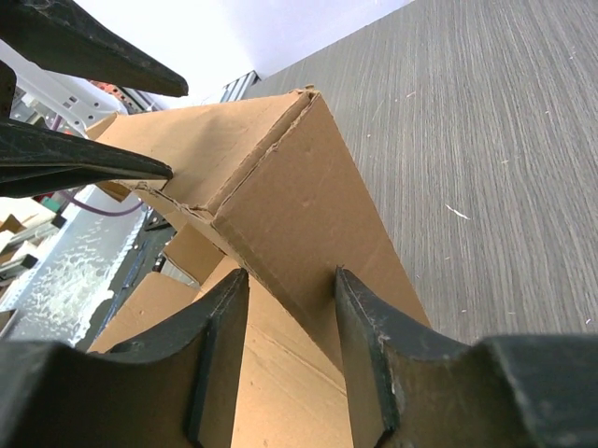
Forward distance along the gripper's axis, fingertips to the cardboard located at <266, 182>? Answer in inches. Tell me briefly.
About 0.3 inches, forward only.

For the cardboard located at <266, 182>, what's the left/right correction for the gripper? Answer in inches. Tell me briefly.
It comes to 0.3 inches to the left.

